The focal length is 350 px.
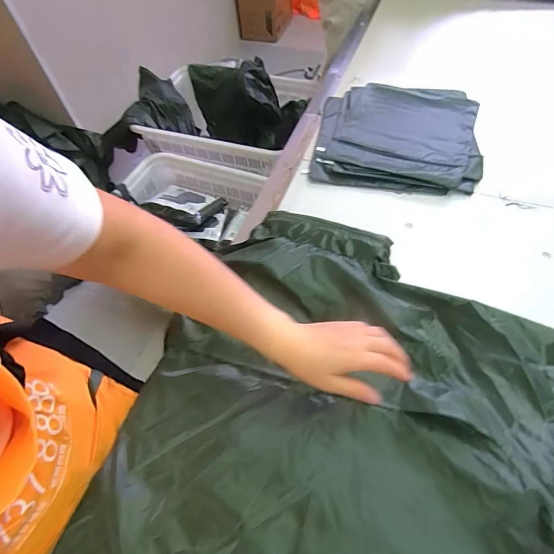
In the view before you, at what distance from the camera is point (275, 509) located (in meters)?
0.379

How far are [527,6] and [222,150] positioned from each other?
1127 mm

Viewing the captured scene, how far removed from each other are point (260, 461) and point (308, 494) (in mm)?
64

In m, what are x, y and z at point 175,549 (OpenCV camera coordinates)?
(-0.107, 0.287, 0.363)

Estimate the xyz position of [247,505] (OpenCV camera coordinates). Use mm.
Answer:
(-32, 255, 383)

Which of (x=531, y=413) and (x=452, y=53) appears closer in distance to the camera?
(x=531, y=413)

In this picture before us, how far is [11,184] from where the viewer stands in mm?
204

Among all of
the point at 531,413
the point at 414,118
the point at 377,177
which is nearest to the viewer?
the point at 531,413

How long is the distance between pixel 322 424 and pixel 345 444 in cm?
3.5

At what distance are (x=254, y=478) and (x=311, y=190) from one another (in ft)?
1.611

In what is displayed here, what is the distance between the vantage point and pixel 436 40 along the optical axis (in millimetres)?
1165

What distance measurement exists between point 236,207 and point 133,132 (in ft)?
1.939

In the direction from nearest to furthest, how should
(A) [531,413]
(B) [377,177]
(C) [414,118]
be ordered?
(A) [531,413]
(B) [377,177]
(C) [414,118]

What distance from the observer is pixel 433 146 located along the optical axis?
0.724 meters

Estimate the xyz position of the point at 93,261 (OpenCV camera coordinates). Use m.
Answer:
(-0.164, -0.014, 0.315)

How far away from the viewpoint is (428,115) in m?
0.786

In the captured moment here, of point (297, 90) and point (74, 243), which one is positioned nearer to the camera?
point (74, 243)

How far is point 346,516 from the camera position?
372 mm

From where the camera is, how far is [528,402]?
41.4cm

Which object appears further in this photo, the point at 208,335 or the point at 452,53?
the point at 452,53

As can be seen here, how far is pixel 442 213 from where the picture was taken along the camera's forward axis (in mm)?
626

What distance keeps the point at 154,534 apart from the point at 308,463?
181mm

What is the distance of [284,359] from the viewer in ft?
1.210
